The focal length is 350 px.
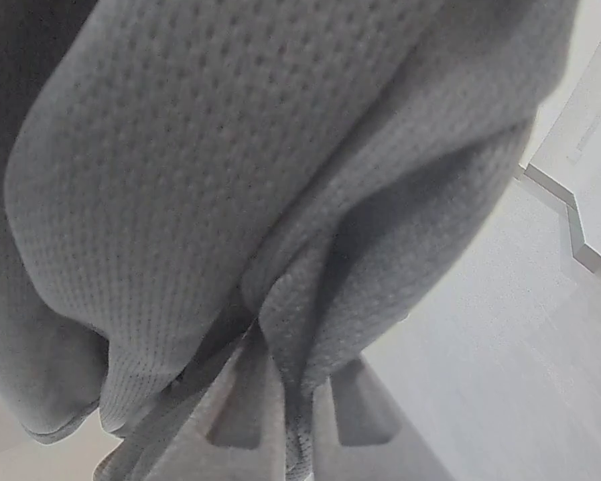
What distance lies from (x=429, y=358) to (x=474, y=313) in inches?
10.70

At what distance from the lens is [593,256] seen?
4.878 ft

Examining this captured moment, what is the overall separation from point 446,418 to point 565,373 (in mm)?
520

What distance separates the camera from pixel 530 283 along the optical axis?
47.96 inches

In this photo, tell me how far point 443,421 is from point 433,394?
0.060 metres

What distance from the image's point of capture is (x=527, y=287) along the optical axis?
3.882 feet

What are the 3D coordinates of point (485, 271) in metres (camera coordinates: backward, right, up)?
(-1.162, 0.631, -0.134)

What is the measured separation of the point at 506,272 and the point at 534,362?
394mm

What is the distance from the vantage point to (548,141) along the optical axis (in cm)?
200.9

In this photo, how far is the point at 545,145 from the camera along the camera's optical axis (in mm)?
2030

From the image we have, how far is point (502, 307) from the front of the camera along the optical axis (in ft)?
3.398

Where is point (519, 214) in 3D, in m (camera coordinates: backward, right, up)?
(-1.673, 1.135, 0.079)

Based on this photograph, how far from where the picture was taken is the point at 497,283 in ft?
3.713

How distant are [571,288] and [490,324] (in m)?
0.690

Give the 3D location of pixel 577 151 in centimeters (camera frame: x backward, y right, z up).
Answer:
(-192.7, 185.6, 46.1)

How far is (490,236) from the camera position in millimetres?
1363

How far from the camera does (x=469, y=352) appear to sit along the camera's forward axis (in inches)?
33.41
